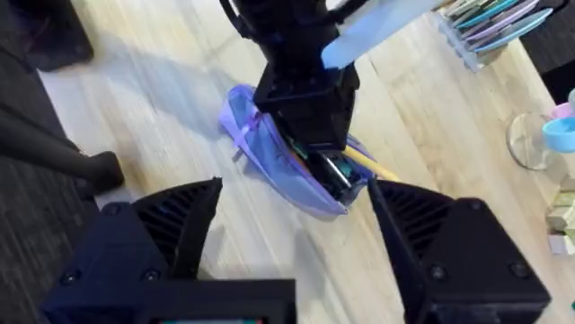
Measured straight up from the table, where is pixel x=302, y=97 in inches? 9.7
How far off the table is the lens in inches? 18.1
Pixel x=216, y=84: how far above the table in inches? 0.0
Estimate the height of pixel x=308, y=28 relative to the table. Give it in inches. 10.9
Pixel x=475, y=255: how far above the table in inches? 14.9
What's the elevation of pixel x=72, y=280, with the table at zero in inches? 14.1
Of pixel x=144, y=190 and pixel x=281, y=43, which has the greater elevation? pixel x=281, y=43
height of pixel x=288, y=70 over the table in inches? 9.2
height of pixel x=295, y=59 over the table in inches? 9.7
